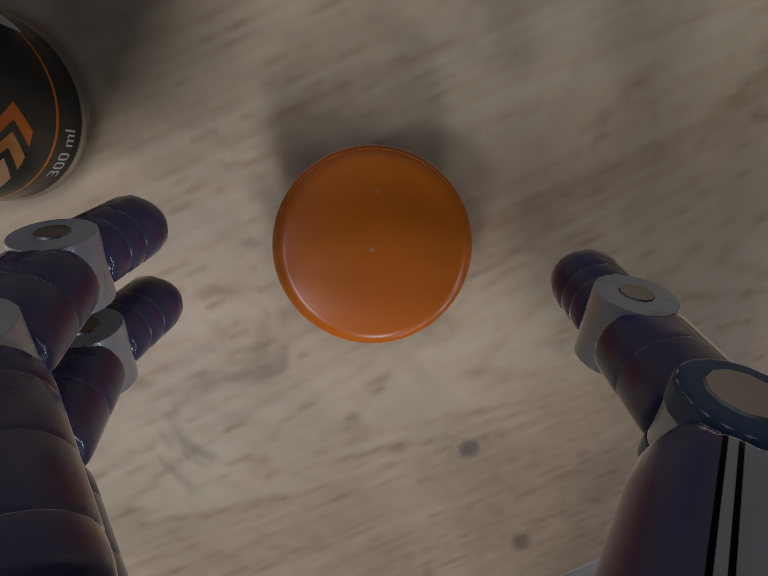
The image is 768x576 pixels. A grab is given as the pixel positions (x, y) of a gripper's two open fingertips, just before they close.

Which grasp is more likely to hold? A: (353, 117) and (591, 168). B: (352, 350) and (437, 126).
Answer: B

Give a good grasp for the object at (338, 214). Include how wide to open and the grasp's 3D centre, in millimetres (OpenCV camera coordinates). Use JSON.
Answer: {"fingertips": [[259, 264], [481, 211]], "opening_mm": 85, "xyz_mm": [-5, -19, 174]}

